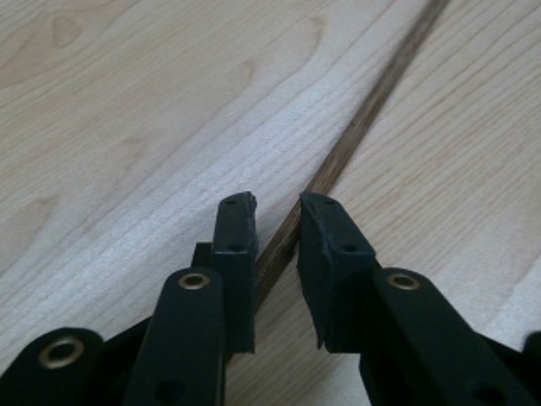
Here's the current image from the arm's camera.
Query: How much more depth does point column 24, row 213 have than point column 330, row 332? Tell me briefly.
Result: About 1.3 inches.
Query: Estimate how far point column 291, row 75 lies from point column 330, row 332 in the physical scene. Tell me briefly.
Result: About 3.6 inches apart.
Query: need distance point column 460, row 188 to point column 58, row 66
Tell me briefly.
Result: Close to 5.8 inches.
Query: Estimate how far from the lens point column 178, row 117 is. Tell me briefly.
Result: Roughly 4.9 inches from the viewpoint.
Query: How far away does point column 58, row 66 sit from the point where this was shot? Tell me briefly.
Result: Approximately 5.1 inches.
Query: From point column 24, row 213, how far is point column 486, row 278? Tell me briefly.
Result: Close to 5.6 inches.
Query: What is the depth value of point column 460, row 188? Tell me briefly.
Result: Depth: 4.9 inches.
